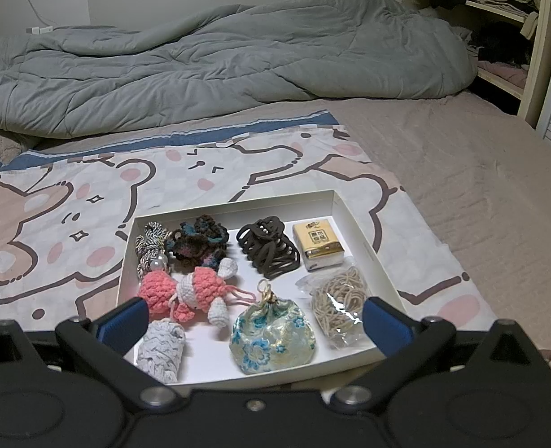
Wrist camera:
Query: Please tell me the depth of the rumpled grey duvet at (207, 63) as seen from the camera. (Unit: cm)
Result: Approximately 91.4cm.
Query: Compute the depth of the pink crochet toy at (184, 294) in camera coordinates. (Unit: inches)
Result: It's 14.6in away.
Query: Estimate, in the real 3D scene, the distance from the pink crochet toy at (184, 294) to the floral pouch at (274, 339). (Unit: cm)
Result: The distance is about 11.6cm.
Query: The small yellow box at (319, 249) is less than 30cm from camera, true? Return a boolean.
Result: false
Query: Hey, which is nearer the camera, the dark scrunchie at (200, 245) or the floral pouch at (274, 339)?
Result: the floral pouch
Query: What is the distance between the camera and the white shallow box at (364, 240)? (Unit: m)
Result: Close to 0.432m.
